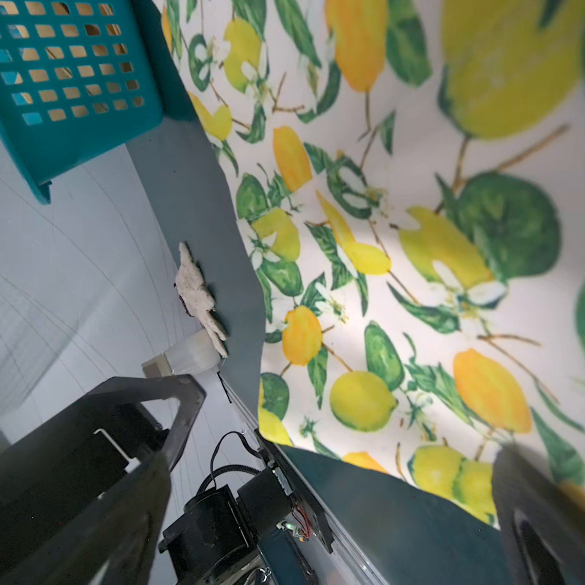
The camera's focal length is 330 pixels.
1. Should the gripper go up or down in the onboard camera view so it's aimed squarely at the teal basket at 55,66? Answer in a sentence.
Camera frame says up.
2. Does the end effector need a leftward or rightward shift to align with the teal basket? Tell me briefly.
Left.
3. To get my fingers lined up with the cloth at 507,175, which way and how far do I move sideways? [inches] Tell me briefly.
Close to 1.4in to the right.
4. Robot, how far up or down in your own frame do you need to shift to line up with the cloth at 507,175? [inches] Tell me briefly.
3.0in up relative to the gripper axis.
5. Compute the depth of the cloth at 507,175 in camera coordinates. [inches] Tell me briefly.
Around 2.5in.
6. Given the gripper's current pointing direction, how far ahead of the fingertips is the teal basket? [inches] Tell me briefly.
Roughly 7.3in.
